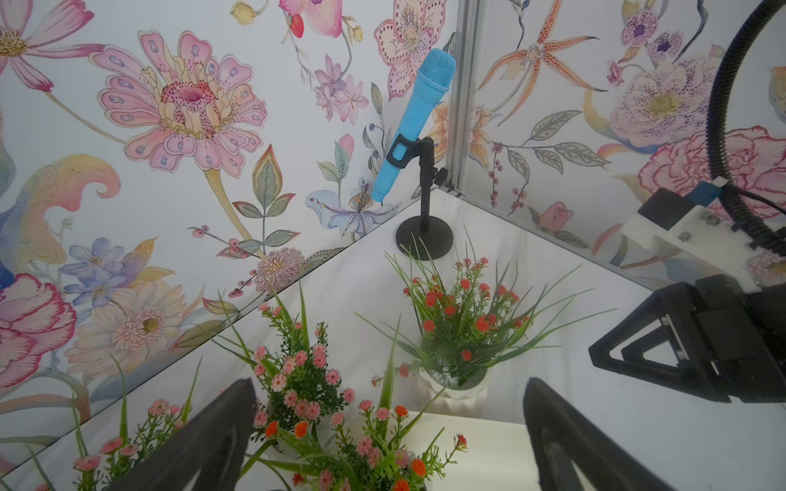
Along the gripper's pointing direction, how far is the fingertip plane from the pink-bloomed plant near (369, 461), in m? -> 0.035
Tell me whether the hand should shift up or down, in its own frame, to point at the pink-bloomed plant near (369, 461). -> down
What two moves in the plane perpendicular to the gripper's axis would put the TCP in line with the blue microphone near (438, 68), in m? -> 0.062 right / 0.111 up
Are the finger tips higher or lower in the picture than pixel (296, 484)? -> higher
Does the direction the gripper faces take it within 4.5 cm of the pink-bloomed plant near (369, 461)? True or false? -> false
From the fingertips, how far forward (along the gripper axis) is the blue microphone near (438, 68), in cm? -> 33.9
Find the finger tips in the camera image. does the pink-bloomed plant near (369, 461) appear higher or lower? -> lower
